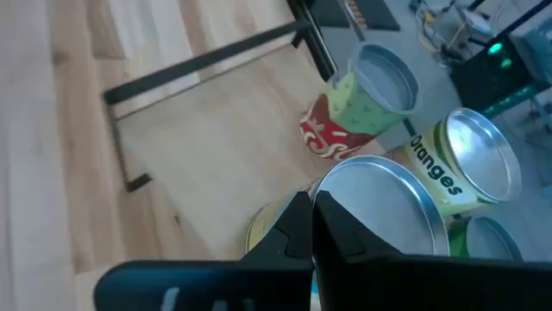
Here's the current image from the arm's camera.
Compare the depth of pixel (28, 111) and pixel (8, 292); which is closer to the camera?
Between pixel (28, 111) and pixel (8, 292), the one that comes first in depth is pixel (8, 292).
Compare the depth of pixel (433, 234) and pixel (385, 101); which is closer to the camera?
Between pixel (433, 234) and pixel (385, 101), the one that comes first in depth is pixel (433, 234).
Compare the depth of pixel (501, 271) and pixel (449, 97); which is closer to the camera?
Between pixel (501, 271) and pixel (449, 97), the one that comes first in depth is pixel (501, 271).
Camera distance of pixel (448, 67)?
Pixel (448, 67) sits 2293 mm from the camera.
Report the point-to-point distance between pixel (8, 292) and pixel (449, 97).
A string stretched from pixel (8, 292) to pixel (449, 97) would measure 2475 mm.
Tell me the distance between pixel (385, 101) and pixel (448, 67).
Straight-line distance, pixel (385, 101) to pixel (448, 67): 2568 mm.
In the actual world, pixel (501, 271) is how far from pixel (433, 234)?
Going straight from pixel (501, 271) to pixel (433, 234) covers 128 mm.
